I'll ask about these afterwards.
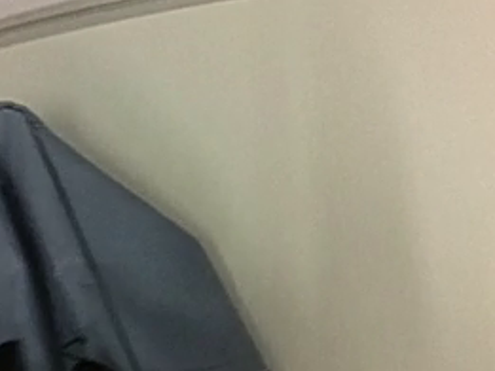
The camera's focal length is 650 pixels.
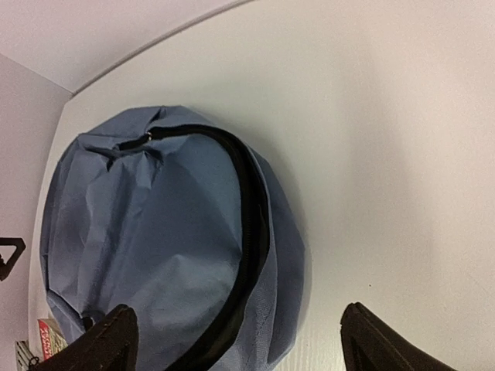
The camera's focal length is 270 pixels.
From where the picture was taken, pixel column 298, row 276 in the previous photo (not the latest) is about 31.0cm away.
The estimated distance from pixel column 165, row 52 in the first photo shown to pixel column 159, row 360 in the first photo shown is 21.7cm.
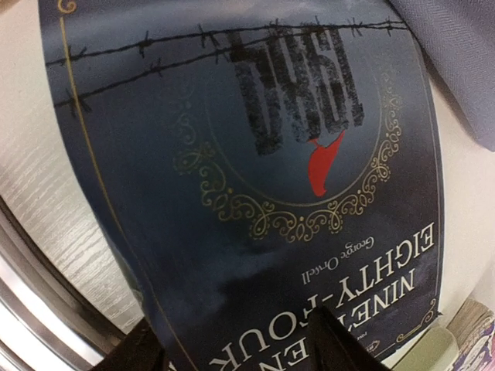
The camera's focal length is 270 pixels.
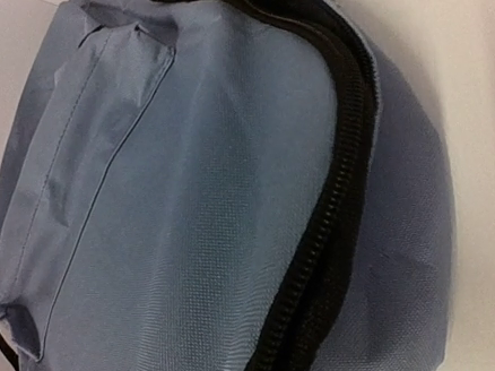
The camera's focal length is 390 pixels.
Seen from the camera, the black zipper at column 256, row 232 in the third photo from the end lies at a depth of 18.0cm.
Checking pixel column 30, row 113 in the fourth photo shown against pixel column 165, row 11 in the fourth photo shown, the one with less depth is pixel column 165, row 11 in the fourth photo shown.
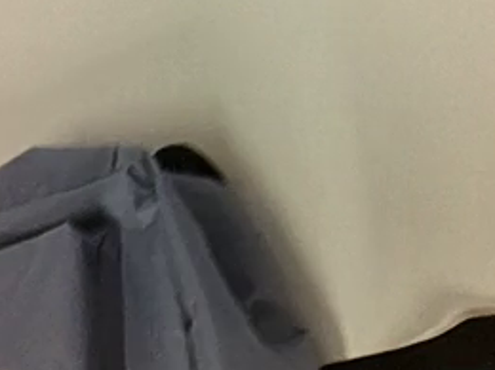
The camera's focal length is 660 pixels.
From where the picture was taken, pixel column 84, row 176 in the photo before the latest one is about 24.8cm away.
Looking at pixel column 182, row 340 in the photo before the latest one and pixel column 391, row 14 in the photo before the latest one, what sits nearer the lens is pixel column 182, row 340 in the photo before the latest one.
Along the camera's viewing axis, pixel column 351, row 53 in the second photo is 24.6cm out.
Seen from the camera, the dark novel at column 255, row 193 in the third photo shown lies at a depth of 8.1cm.
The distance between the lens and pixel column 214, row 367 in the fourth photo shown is 12.7cm.
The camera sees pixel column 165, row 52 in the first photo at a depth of 40.4cm.
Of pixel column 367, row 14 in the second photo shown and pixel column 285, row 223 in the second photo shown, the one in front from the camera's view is pixel column 285, row 223 in the second photo shown.
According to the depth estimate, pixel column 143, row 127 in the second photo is 30.9cm from the camera.
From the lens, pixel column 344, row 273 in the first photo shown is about 30.6cm away.
